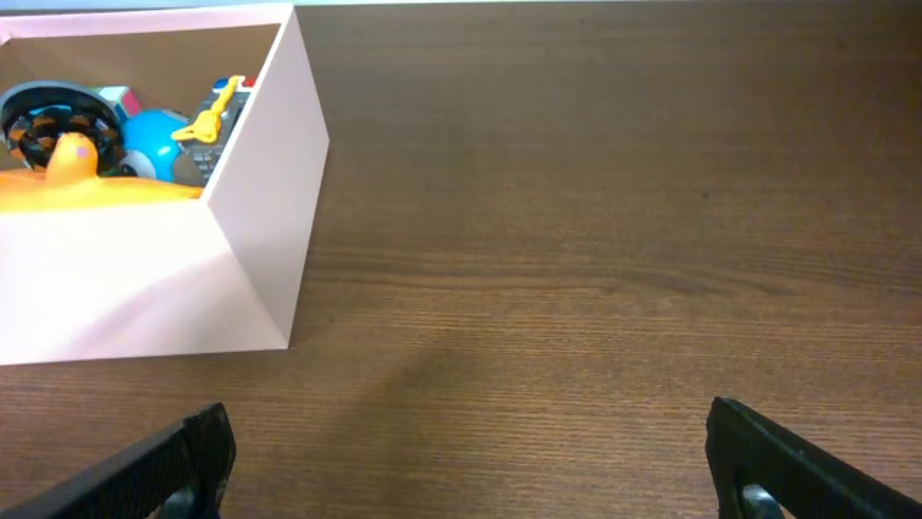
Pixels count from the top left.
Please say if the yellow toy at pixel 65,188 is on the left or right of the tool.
Left.
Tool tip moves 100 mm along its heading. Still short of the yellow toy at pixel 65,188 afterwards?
Yes.
